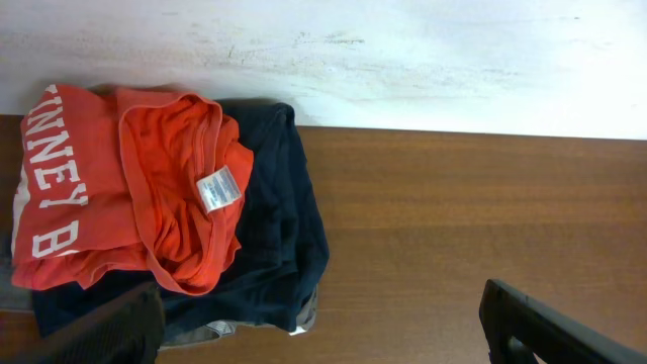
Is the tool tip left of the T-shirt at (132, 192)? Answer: No.
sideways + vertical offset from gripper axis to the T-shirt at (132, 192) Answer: Left by 0.169 m, down by 0.063 m.
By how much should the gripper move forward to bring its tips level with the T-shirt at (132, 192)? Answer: 0.184 m.
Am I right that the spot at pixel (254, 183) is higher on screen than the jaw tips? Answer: Yes.
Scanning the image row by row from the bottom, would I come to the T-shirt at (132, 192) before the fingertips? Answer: No.
